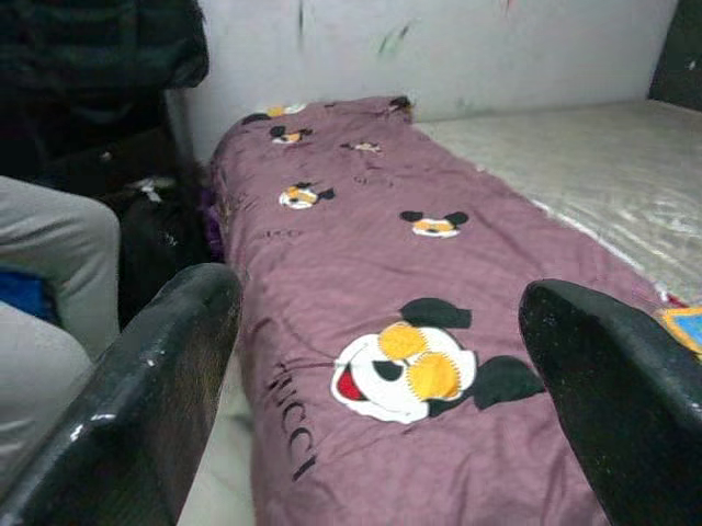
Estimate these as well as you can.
Q1. Is the spot at (346, 510) less than 70 cm out from the lens? Reply YES or NO.
A1. YES

Q2. How far back from the lens is the spot at (465, 193)?
A2. Approximately 101.3 cm.

Q3. Could you check which is nearer to the camera, the spot at (637, 480) or the spot at (218, 335)?
A3. The spot at (637, 480), I think.

Q4. What distance is the spot at (569, 350) from the camera at?
A4. I'd estimate 8.2 cm.

Q5. What's the distance from my viewpoint to the spot at (101, 363)?
A5. Looks like 6.3 cm.

Q6. Could you estimate how far the spot at (308, 339) is from the camera?
A6. Depth: 61.2 cm.

